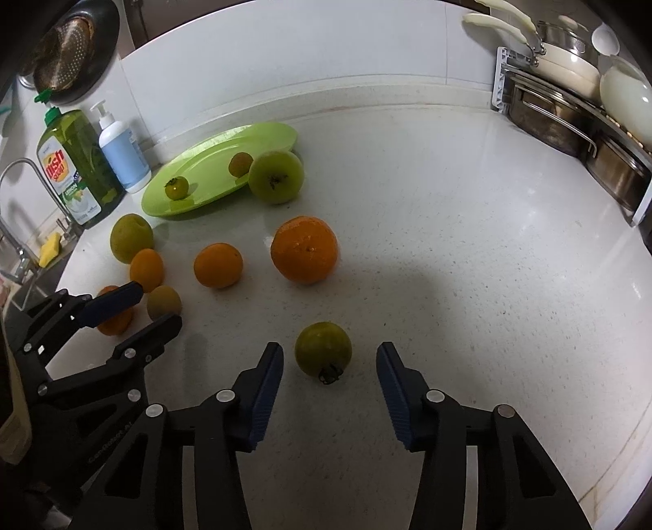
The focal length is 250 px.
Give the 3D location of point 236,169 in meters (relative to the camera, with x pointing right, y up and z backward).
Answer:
(-0.100, 0.119, -0.239)

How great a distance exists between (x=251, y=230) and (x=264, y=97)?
12.08 inches

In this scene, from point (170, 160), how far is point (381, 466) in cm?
52.7

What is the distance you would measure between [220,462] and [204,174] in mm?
326

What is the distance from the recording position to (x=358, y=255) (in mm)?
174

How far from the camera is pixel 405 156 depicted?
0.826 ft

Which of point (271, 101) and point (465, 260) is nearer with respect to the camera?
point (465, 260)

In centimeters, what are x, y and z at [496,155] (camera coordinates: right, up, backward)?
(22.4, 16.7, -25.1)

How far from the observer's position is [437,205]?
197 millimetres

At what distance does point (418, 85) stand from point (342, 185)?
0.343 meters

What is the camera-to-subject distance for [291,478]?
97 millimetres

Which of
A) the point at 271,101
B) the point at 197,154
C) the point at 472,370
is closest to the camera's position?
the point at 472,370

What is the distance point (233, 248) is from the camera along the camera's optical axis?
0.529 ft

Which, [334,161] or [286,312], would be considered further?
[334,161]

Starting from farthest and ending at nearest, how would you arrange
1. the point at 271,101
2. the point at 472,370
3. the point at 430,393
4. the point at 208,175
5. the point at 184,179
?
the point at 271,101, the point at 208,175, the point at 184,179, the point at 472,370, the point at 430,393

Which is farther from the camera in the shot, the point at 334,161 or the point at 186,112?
the point at 186,112

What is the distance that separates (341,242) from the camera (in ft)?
0.600

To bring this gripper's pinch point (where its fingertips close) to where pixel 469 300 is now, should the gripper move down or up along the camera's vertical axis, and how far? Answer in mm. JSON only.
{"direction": "up", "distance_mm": 24}

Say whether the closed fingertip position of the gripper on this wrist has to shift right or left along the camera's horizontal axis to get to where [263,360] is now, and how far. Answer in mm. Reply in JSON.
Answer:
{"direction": "left", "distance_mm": 28}

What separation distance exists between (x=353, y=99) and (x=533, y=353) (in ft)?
1.486

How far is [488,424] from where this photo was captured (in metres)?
0.060

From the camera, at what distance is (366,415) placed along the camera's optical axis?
114 millimetres

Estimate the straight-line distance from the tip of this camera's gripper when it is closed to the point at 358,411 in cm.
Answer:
3.6

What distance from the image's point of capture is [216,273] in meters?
0.154

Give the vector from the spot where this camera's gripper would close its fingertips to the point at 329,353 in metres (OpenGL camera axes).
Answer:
(-0.001, 0.003, 0.017)

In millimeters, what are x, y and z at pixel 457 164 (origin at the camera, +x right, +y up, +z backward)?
(144, 130, -236)

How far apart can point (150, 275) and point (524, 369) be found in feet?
0.898
